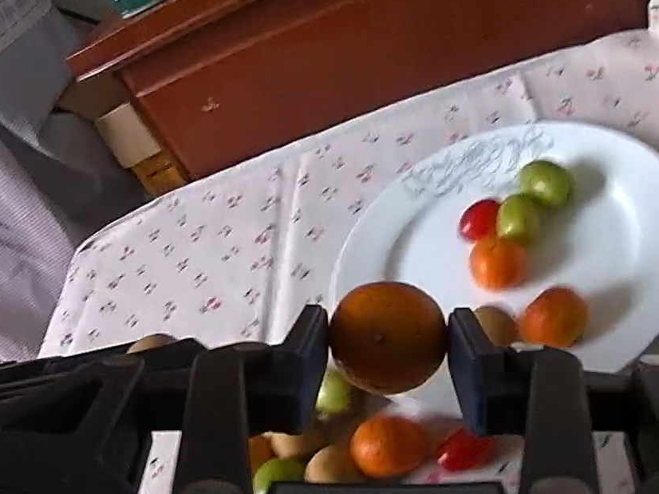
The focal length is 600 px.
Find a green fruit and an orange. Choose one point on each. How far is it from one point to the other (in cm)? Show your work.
Green fruit: pixel (541, 179), depth ≈ 32.6 cm
Orange: pixel (385, 329), depth ≈ 13.5 cm
Offset in the image plane ≈ 9.5 cm
Depth offset = 32.6 - 13.5 = 19.1 cm
Distance = √(offset in the image plane² + depth offset²) = √(9.5² + 19.1²) = 21.3 cm
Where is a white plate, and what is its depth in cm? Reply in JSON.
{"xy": [621, 243], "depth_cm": 29.7}
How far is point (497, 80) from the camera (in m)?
0.458
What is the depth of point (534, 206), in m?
0.321
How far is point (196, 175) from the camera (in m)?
0.532
